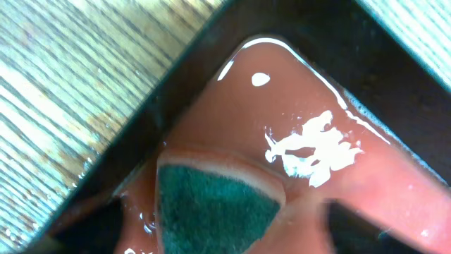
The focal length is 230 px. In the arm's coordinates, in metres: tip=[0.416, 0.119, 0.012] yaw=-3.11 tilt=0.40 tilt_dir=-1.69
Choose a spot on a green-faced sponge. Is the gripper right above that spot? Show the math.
Green-faced sponge: pixel (212, 207)
Spot straight below the gripper: (224, 208)
Gap right in the image ≈ -0.005 m
Gap up in the image ≈ 0.000 m
Image right, in the arm's axes = (cos(yaw), sin(yaw)) = (cos(-3.11), sin(-3.11)) = (-1.000, -0.032)
Image up, in the arm's axes = (-sin(yaw), cos(yaw)) = (0.032, -1.000)
Move = gap right × image right + gap up × image up = -0.005 × (-1.000, -0.032) + 0.000 × (0.032, -1.000) = (0.005, 0.000) m
New position = tip + move = (0.416, 0.119) + (0.005, 0.000) = (0.421, 0.119) m
Distance to move = √(0.005² + 0.000²) = 0.005 m
Lined up (within 0.02 m)? 0.005 < 0.02, so yes
